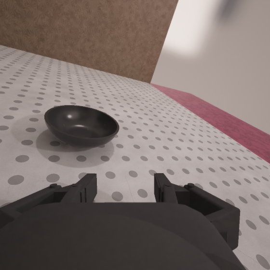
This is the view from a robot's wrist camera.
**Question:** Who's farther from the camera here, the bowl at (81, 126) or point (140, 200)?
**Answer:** bowl at (81, 126)

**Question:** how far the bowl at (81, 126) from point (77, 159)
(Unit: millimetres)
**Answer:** 71

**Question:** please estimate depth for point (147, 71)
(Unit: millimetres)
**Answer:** 810

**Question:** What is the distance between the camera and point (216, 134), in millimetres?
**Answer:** 422

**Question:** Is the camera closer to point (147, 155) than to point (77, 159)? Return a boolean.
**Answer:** false

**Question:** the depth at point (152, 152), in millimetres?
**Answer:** 240

